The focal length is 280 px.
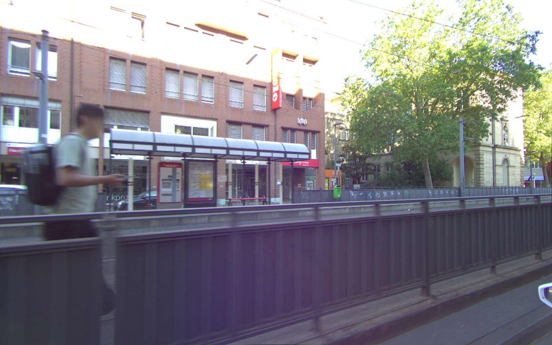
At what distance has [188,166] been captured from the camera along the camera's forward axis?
12.3 m

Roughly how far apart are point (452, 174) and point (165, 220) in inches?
1595

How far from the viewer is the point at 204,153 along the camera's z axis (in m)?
12.7

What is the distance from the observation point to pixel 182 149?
35.0ft

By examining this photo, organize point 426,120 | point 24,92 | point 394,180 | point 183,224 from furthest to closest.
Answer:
point 394,180, point 426,120, point 24,92, point 183,224

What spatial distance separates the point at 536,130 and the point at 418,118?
30.6 m

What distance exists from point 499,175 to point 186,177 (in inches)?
1768

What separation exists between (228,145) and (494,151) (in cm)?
4088

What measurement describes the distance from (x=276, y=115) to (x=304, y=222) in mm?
16247

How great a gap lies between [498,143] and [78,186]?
4731cm

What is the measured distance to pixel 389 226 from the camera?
9.27m

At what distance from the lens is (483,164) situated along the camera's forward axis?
3697 cm

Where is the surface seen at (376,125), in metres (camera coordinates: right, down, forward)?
(11.26, -5.39, 32.28)

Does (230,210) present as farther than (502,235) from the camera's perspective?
Yes

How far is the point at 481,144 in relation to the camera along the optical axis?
1445 inches

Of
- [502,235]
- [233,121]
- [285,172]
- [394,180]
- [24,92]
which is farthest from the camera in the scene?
[394,180]

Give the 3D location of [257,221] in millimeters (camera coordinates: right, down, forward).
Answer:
(-777, 1670, 10574)

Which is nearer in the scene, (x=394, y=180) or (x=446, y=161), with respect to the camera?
(x=394, y=180)

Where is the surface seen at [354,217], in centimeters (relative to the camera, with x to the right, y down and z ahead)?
(309, 168, 1150)

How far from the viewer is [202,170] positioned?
41.2 feet

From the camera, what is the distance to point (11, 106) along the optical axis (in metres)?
19.0

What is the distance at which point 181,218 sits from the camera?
9.96m

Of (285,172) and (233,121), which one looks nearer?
(233,121)
